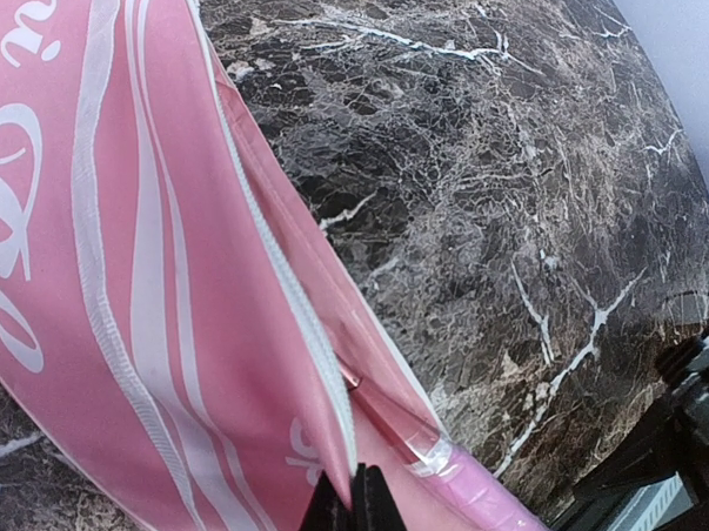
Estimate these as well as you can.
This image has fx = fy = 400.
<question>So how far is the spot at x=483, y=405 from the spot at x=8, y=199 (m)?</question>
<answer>0.26 m</answer>
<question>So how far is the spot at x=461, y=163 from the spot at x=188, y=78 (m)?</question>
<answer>0.16 m</answer>
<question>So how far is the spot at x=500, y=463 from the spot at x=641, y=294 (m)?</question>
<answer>0.21 m</answer>
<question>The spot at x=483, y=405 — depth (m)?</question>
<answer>0.21 m</answer>
